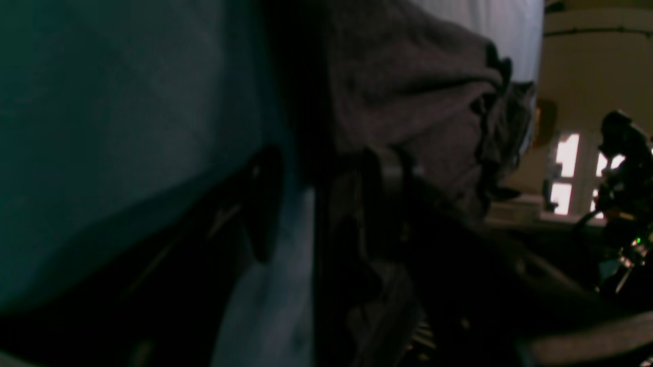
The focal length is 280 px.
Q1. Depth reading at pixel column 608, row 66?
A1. ~1.59m

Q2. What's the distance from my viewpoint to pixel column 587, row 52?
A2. ~1.63m

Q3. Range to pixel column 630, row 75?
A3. ~1.55m

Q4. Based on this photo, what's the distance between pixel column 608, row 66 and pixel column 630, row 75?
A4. ~0.12m

